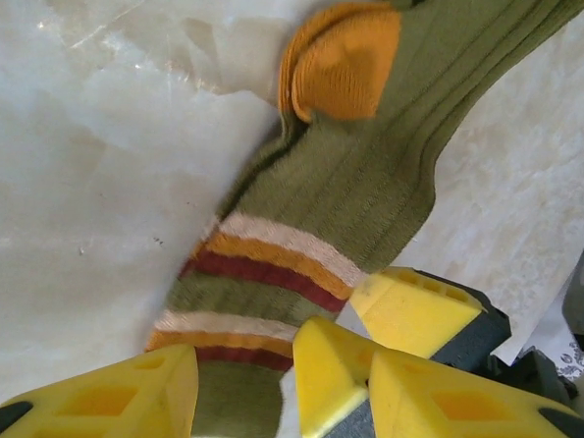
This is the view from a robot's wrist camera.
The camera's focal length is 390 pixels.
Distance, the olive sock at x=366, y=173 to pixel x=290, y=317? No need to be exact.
8 centimeters
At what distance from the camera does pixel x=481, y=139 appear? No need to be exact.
24 centimeters
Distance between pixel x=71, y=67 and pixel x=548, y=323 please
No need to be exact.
71 centimeters
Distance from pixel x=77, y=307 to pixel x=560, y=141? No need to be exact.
36 centimeters
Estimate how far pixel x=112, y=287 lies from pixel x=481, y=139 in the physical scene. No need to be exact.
22 centimeters
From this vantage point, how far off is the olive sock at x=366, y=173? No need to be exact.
17 centimeters
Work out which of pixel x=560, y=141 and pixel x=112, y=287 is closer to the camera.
pixel x=112, y=287
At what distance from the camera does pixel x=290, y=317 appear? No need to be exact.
19 centimeters
